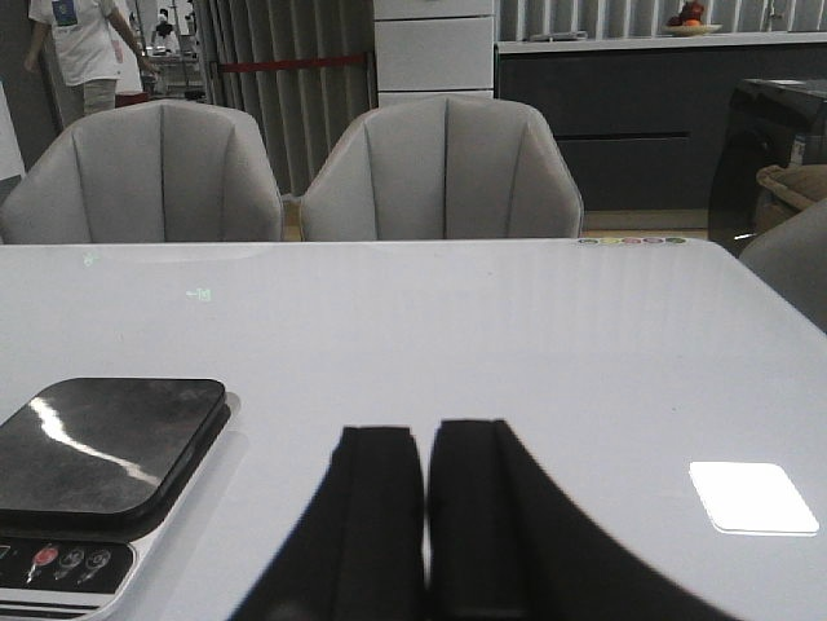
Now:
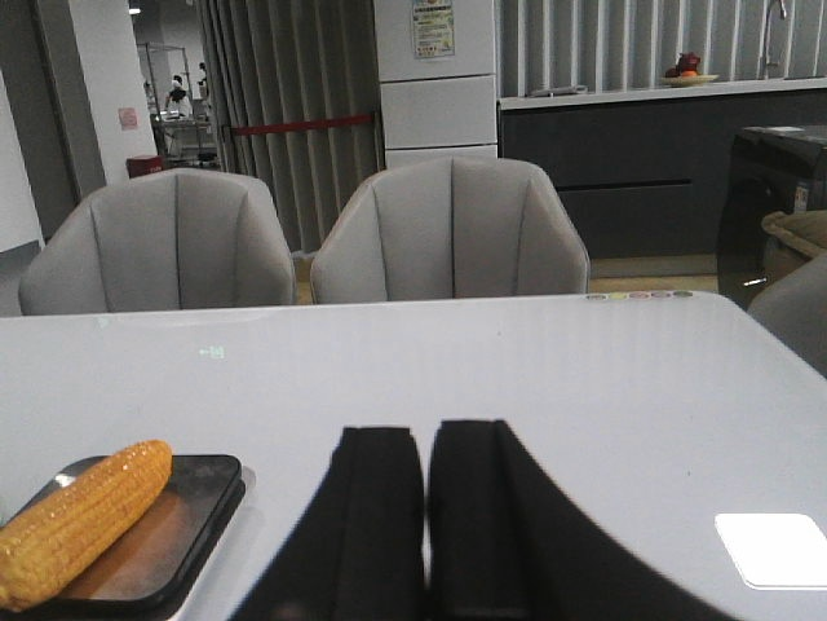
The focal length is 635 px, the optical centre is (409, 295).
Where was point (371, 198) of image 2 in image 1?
[363, 136]
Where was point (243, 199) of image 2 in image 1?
[231, 133]
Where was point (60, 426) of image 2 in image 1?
[41, 351]
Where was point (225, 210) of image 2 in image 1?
[212, 143]
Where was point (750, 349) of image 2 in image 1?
[739, 295]
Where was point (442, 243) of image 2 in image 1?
[434, 185]
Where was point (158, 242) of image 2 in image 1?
[142, 175]
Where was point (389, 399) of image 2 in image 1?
[376, 333]
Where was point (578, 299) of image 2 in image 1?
[570, 243]
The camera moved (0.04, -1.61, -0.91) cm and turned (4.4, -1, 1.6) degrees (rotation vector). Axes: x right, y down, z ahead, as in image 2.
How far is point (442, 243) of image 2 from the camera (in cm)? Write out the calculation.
In image 1: (434, 185)
Lens distortion: small
Without the rotation = (434, 185) rotated by (-4.4, 1, -1.6) degrees = (442, 234)
Shift in y = 234 - 243 = -9 px, too small to triangulate
Estimated depth ≈ 120.4 cm
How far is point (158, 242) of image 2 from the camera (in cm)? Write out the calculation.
In image 1: (142, 175)
Lens distortion: small
Without the rotation = (142, 175) rotated by (-4.4, 1, -1.6) degrees = (155, 233)
Shift in y = 233 - 242 = -9 px, too small to triangulate
Estimated depth ≈ 124.4 cm
